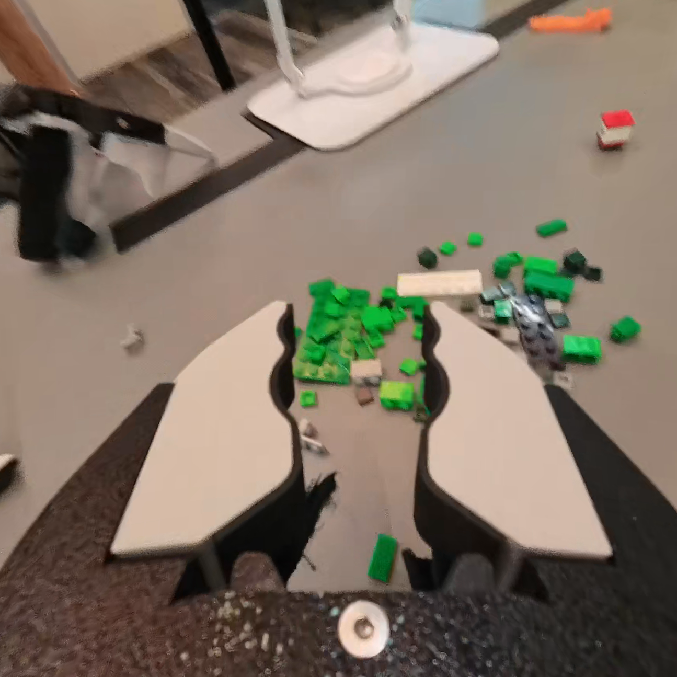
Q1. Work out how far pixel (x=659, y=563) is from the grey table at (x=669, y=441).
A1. about 147 mm

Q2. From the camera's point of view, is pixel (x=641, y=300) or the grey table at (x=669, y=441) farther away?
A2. pixel (x=641, y=300)

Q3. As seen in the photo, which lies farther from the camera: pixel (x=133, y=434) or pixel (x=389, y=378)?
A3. pixel (x=389, y=378)

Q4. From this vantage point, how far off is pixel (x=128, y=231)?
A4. about 365 mm

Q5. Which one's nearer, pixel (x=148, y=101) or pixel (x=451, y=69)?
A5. pixel (x=451, y=69)

